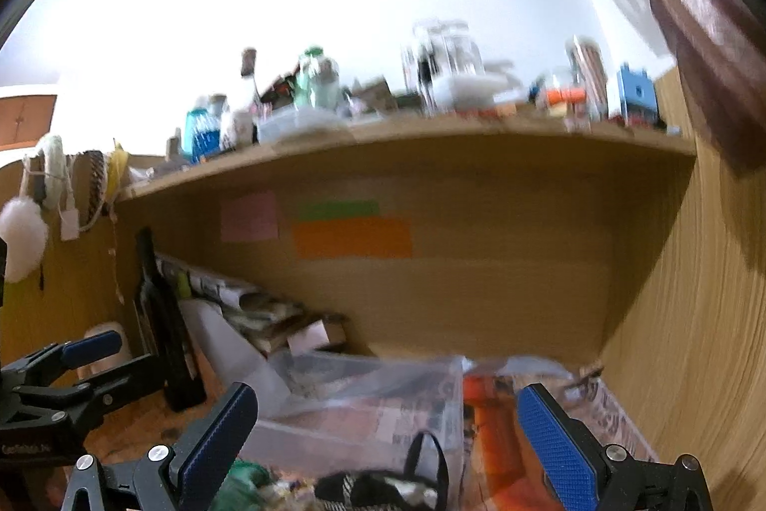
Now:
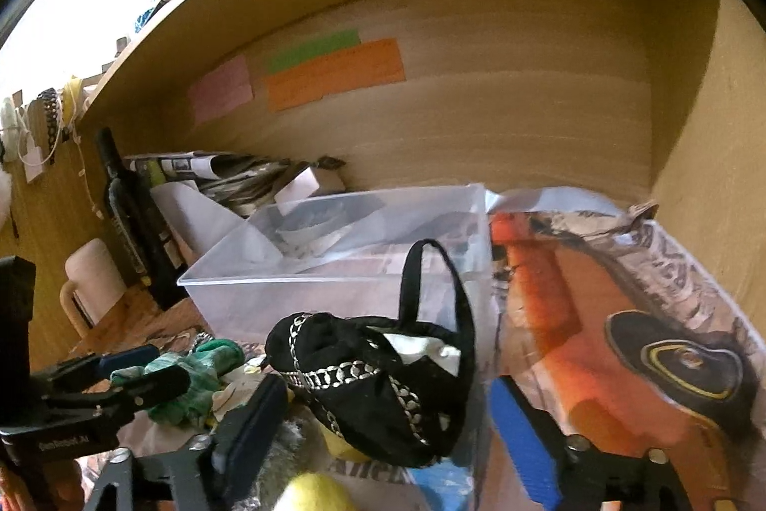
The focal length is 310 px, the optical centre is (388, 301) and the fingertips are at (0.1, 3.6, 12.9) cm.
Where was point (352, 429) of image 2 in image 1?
out of view
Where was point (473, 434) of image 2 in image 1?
out of view
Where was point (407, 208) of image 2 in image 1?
[398, 369]
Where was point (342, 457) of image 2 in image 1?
out of view
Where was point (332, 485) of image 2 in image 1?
out of view
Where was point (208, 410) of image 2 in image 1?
out of view
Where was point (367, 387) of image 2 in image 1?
out of view
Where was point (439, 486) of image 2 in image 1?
out of view
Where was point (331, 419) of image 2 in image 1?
out of view
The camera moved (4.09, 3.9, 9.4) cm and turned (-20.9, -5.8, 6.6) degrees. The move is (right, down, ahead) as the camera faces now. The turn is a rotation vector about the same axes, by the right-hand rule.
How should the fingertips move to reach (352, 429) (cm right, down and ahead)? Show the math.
Same point in image 1: out of view, so can't triangulate
Depth ≈ 10.9 cm
Right of the camera ≈ -1.4 cm
Down from the camera ≈ 4.8 cm
From the fingertips = (right, down, depth) - fingertips = (-1.4, 4.8, 10.9) - (0.1, 3.6, 12.9) = (-1.5, 1.2, -2.0) cm
Between the fingers? yes
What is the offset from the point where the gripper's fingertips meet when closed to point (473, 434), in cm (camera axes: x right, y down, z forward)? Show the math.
Same point in image 1: out of view, so can't triangulate
Depth ≈ 15.5 cm
Right of the camera ≈ 4.7 cm
Down from the camera ≈ 7.3 cm
From the fingertips = (right, down, depth) - fingertips = (4.7, 7.3, 15.5) - (0.1, 3.6, 12.9) = (4.6, 3.7, 2.6) cm
Between the fingers? no
